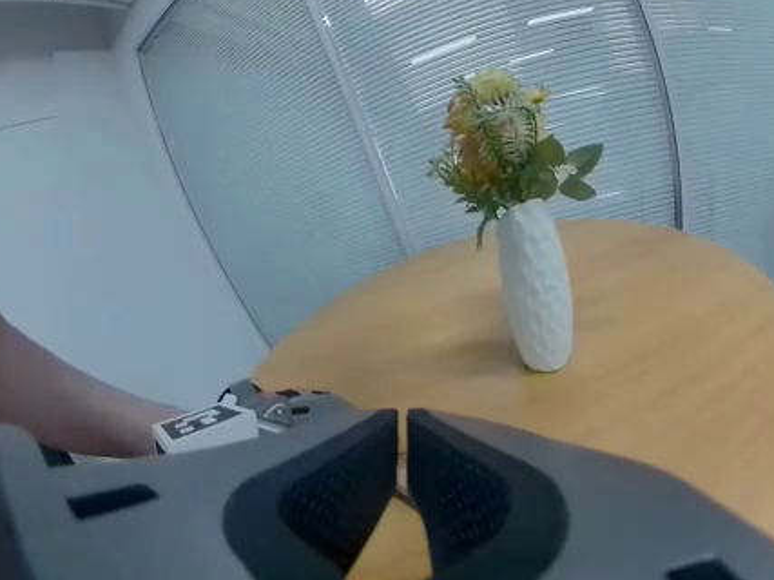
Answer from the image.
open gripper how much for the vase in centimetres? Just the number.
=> 7.1
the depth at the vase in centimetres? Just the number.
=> 25.7
